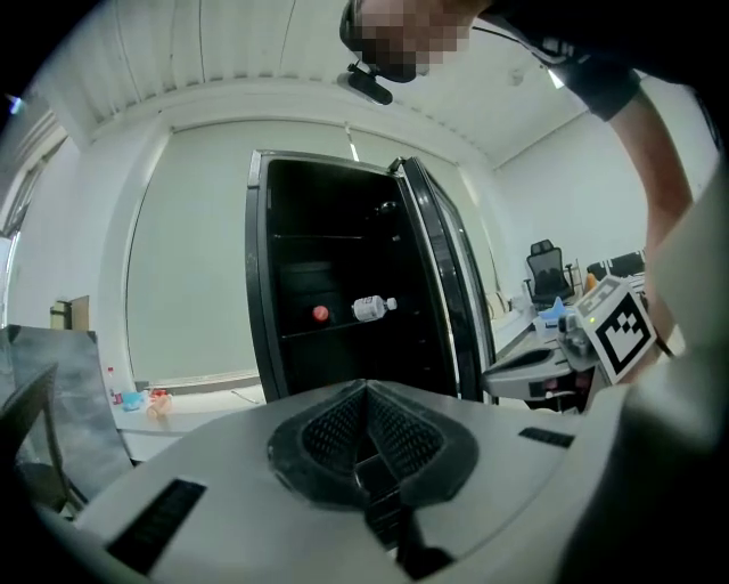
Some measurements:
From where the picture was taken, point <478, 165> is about 204 cm away.
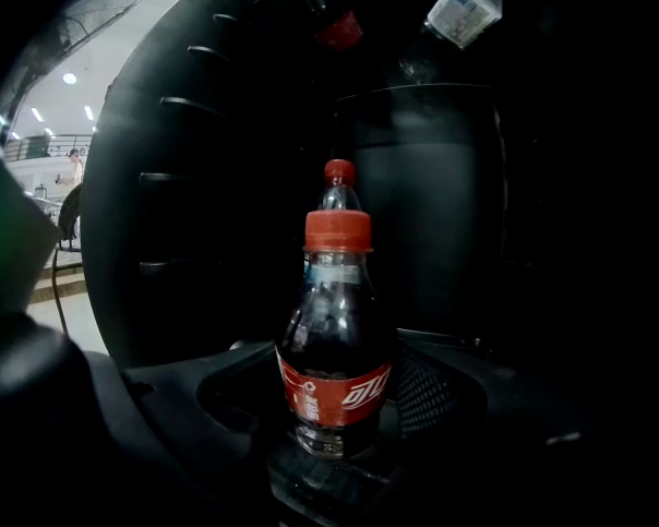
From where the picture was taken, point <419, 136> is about 20 cm away.
